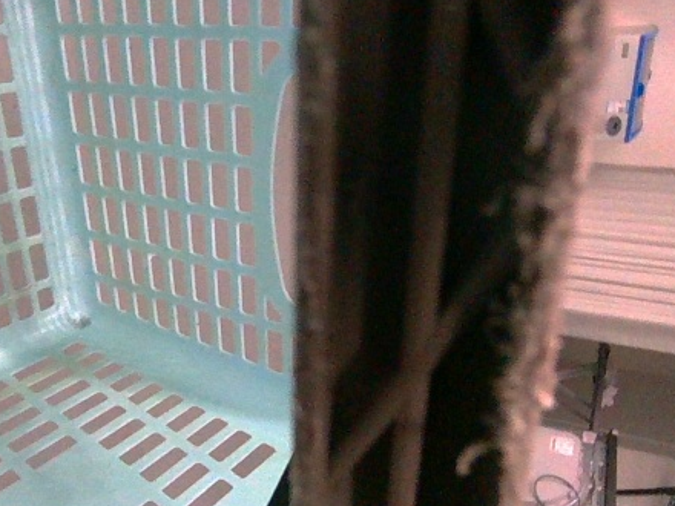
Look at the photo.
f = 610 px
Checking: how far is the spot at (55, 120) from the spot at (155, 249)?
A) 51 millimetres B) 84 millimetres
B

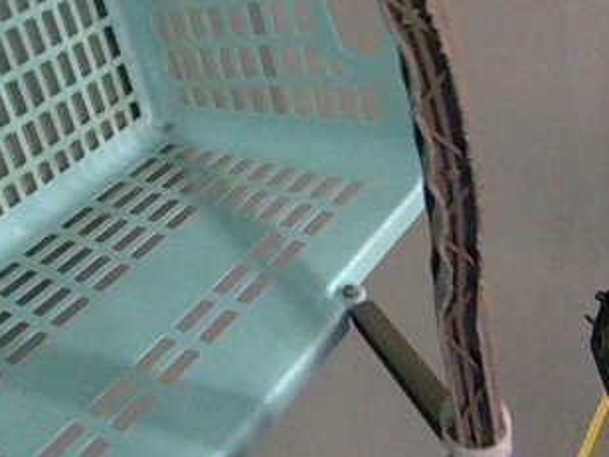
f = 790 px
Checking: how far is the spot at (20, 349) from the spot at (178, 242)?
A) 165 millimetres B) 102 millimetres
B

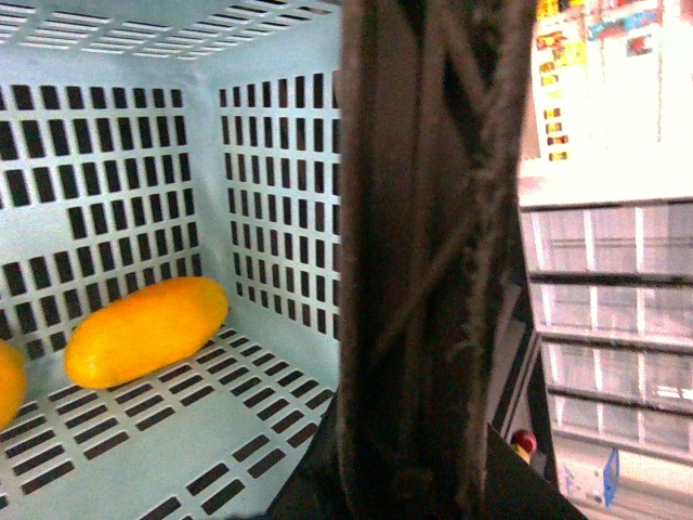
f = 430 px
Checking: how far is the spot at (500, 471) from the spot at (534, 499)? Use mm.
6 millimetres

